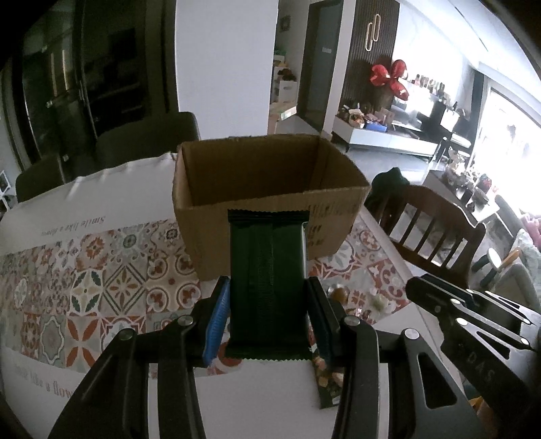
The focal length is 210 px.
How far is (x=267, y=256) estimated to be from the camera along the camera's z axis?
0.122 m

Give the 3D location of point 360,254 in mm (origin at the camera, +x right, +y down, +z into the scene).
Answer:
(169, 45, 351)

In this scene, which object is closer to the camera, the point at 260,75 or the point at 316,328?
the point at 316,328

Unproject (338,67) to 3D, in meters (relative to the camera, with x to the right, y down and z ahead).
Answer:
(0.842, -1.924, 1.802)

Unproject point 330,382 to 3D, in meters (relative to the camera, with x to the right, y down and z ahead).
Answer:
(0.077, 0.189, 0.196)

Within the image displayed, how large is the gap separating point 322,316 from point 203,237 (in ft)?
0.545

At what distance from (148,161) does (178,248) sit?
1.188ft

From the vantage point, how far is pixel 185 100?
1027 millimetres

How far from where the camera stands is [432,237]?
1.379 meters

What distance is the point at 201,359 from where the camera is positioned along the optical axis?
6.2 centimetres

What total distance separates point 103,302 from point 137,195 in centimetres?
27.0

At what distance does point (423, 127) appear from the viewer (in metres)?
2.422

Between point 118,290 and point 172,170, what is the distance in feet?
1.124

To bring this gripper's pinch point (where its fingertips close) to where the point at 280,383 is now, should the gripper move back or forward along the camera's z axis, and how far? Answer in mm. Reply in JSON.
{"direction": "forward", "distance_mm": 76}

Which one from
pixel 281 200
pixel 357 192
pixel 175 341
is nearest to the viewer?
pixel 175 341

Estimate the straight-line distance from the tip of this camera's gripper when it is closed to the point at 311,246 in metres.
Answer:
0.180

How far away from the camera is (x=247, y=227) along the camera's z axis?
0.129 metres

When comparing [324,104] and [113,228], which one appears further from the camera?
[324,104]

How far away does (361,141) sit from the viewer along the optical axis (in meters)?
2.052

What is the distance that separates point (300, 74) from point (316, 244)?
3.488m

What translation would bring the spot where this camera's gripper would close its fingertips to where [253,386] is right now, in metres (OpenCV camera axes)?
(-0.018, 0.158, 0.072)

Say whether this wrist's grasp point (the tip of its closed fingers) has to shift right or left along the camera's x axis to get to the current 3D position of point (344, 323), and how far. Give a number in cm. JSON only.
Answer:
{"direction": "right", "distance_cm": 3.2}

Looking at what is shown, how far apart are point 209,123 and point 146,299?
1250 millimetres

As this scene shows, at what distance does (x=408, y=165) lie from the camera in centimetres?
237.5

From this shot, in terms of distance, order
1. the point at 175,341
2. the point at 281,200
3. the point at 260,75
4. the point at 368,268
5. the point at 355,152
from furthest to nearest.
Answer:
the point at 355,152 > the point at 260,75 > the point at 368,268 > the point at 281,200 > the point at 175,341

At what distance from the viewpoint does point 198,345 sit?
0.067 meters

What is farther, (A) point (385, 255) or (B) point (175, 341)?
(A) point (385, 255)
